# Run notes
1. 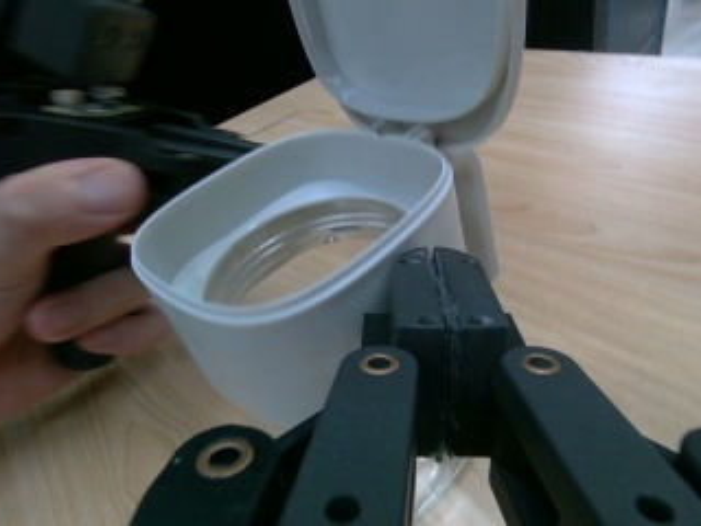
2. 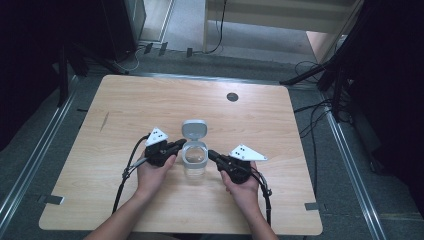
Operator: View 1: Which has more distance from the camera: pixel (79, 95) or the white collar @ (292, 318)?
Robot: pixel (79, 95)
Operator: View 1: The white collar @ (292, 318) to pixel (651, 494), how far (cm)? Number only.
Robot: 6.7
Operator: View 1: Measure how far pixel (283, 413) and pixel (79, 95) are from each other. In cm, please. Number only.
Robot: 15.3
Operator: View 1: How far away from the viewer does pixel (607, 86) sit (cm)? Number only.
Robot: 36.3
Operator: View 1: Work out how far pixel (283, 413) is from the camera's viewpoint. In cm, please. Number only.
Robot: 12.7
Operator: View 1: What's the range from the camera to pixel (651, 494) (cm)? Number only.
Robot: 4.5
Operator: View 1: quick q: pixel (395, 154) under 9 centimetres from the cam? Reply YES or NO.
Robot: NO
